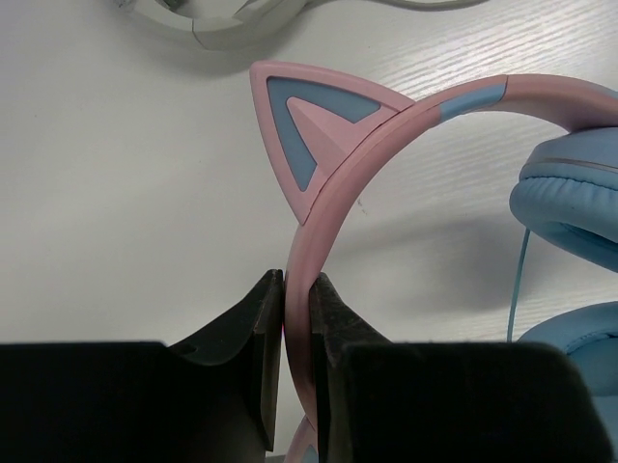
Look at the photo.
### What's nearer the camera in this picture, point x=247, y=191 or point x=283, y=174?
Point x=283, y=174

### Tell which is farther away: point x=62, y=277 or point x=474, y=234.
Point x=62, y=277

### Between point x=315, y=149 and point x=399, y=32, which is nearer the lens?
Point x=315, y=149

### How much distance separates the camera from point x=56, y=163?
About 35 centimeters

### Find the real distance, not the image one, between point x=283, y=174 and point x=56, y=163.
About 33 centimeters

